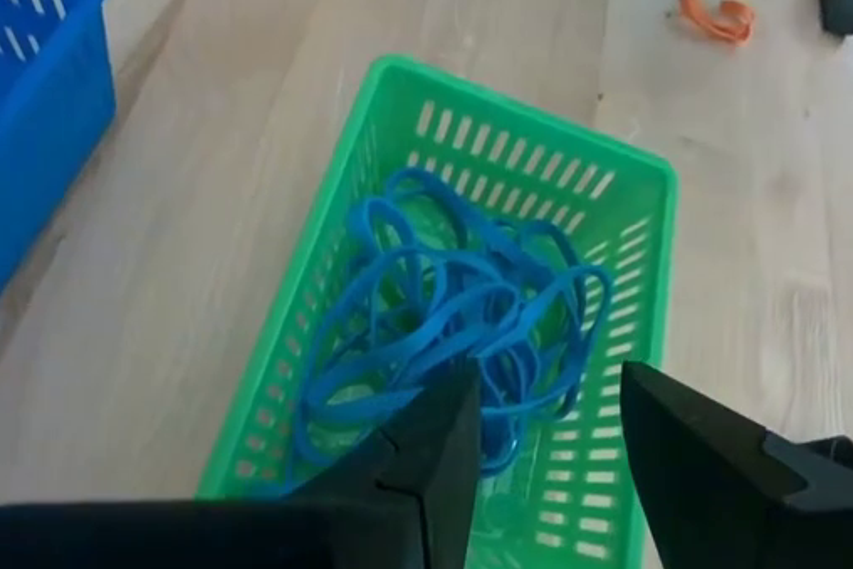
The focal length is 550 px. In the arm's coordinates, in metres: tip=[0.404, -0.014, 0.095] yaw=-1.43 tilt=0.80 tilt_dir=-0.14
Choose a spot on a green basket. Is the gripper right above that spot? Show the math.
Green basket: pixel (529, 165)
Spot straight below the gripper: (446, 442)
Offset right in the image ≈ 0.019 m
Offset up in the image ≈ 0.095 m
Image right, in the arm's axes = (cos(yaw), sin(yaw)) = (cos(-1.43), sin(-1.43)) = (0.140, -0.990)
Image up, in the arm's axes = (-sin(yaw), cos(yaw)) = (0.990, 0.140)
Move = offset right * image right + offset up * image up = 0.019 * (0.140, -0.990) + 0.095 * (0.990, 0.140) = (0.097, -0.006) m
Target = tip + move = (0.404, -0.014) + (0.097, -0.006) = (0.501, -0.020) m
Length of the move = sqrt(0.097^2 + (-0.006)^2) = 0.097 m
Lined up (within 0.02 m)? 0.097 >= 0.02, so no
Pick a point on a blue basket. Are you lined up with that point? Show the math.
Blue basket: pixel (36, 106)
Spot straight below the gripper: (446, 442)
Offset right in the image ≈ -0.127 m
Offset up in the image ≈ 0.075 m
Image right, in the arm's axes = (cos(yaw), sin(yaw)) = (cos(-1.43), sin(-1.43)) = (0.140, -0.990)
Image up, in the arm's axes = (-sin(yaw), cos(yaw)) = (0.990, 0.140)
Move = offset right * image right + offset up * image up = -0.127 * (0.140, -0.990) + 0.075 * (0.990, 0.140) = (0.056, 0.136) m
Target = tip + move = (0.404, -0.014) + (0.056, 0.136) = (0.460, 0.122) m
Length of the move = sqrt(0.056^2 + 0.136^2) = 0.147 m
Lined up (within 0.02 m)? 0.147 >= 0.02, so no
